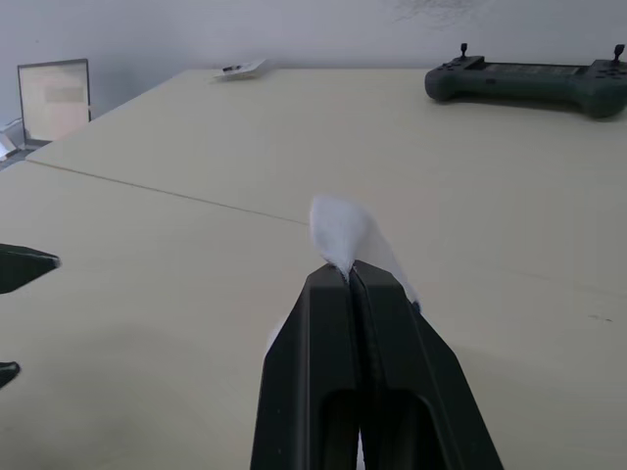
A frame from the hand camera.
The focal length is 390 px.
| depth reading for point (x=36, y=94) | 102.2 centimeters |
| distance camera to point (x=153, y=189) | 45.4 centimeters |
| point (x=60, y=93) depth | 95.5 centimeters |
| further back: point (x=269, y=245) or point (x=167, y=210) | Point (x=167, y=210) |
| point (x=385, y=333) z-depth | 6.4 centimeters |
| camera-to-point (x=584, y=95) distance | 38.9 centimeters |
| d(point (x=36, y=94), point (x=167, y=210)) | 91.6 centimeters |
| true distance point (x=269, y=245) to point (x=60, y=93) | 93.8 centimeters |
